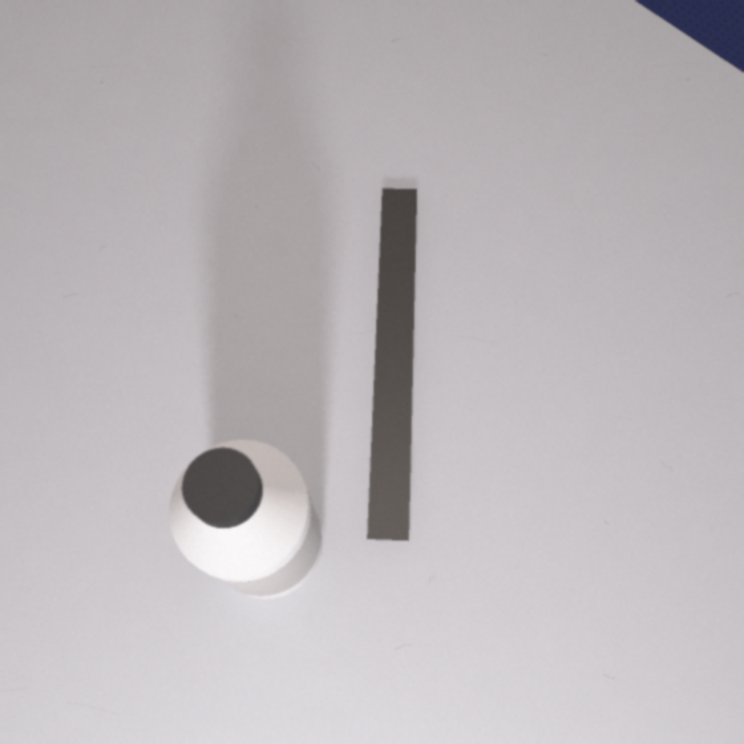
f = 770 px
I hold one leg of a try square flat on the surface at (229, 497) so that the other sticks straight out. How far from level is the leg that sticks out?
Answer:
90 deg
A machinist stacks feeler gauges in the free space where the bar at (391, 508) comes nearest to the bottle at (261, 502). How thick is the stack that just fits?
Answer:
2.4 cm
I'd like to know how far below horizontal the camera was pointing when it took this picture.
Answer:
68 deg
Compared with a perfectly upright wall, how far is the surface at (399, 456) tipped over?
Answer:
90 deg
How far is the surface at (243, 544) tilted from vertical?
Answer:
33 deg
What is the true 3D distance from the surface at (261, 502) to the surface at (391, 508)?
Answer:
13.0 cm
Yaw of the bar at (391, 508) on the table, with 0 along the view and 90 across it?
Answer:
4 deg
